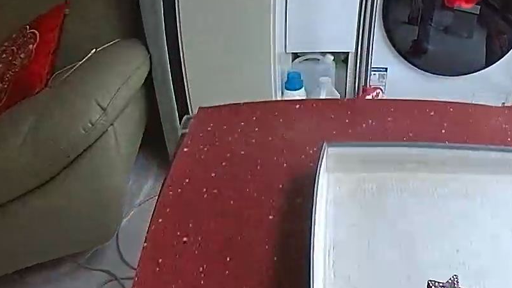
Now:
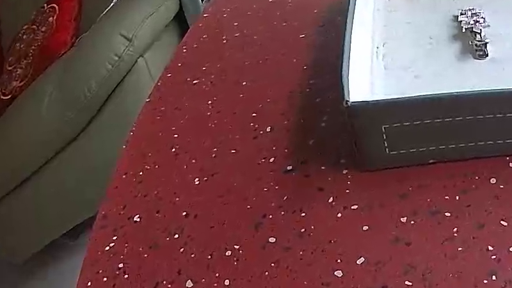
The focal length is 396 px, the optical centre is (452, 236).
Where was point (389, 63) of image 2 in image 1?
[337, 271]
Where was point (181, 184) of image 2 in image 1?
out of view
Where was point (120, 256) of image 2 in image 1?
out of view
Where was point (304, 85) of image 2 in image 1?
[275, 277]
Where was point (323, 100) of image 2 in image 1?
out of view
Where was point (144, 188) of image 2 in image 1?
out of view
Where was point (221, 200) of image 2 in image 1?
out of view
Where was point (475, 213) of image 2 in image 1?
out of view
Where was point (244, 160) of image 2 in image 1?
out of view
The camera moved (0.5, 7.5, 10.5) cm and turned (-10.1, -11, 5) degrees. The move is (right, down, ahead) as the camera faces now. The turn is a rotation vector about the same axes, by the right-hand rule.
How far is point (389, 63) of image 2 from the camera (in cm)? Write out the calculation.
Same point in image 1: (337, 271)
Lens distortion: too large to triangulate
Depth by eye ≈ 20.6 cm
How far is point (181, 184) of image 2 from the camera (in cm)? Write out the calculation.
Same point in image 1: out of view, so can't triangulate
Depth by eye ≈ 16.9 cm
